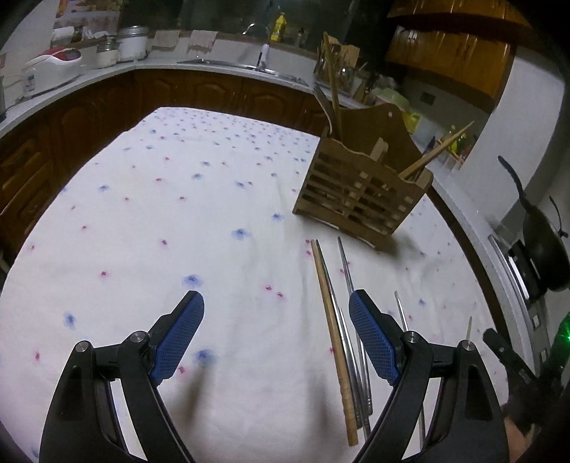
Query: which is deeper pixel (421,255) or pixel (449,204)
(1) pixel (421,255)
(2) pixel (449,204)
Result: 2
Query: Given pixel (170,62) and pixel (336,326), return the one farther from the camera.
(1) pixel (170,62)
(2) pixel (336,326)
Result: 1
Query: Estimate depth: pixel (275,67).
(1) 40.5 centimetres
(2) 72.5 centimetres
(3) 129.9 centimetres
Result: 3
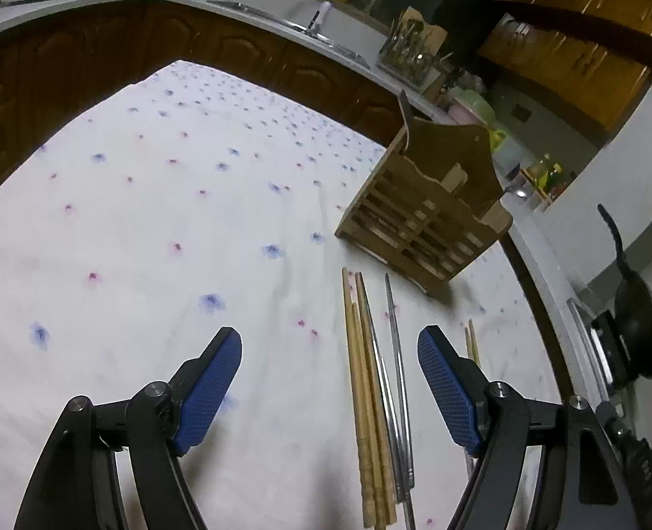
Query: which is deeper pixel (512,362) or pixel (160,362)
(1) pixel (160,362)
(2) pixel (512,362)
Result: 2
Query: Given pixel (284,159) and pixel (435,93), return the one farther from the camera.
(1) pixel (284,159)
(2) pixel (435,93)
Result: 2
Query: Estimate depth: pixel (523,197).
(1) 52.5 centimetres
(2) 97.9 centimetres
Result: 2
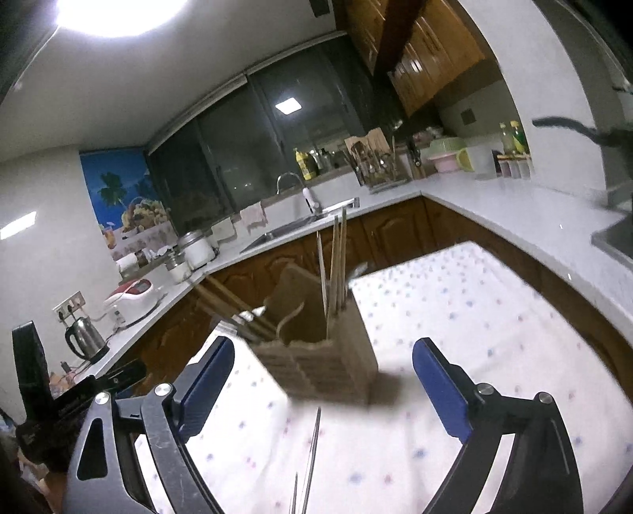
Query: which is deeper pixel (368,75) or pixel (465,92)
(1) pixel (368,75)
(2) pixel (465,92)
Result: 1
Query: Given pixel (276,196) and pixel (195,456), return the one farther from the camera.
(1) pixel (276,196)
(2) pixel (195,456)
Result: 1
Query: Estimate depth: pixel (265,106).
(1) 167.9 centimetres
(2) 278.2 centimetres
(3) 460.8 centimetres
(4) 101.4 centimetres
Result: 1
